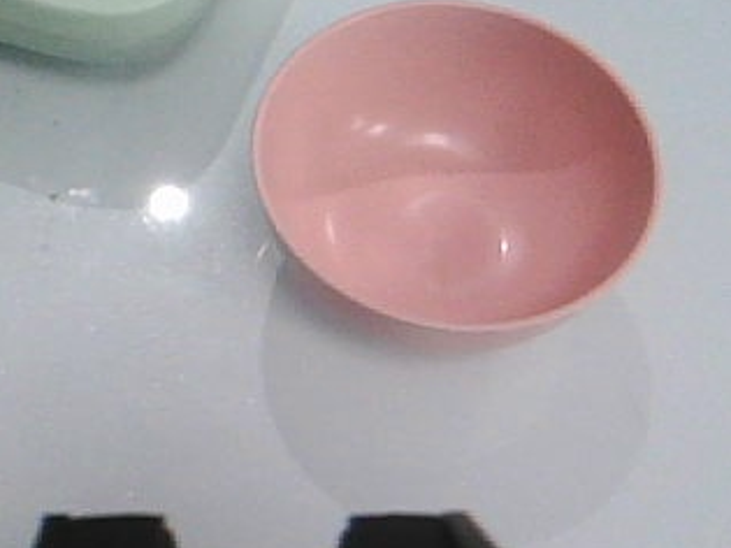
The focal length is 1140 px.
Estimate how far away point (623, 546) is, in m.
0.38
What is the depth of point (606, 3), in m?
0.50
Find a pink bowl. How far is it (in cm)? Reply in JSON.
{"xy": [458, 168], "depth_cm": 42.1}
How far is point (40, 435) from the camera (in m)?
0.39
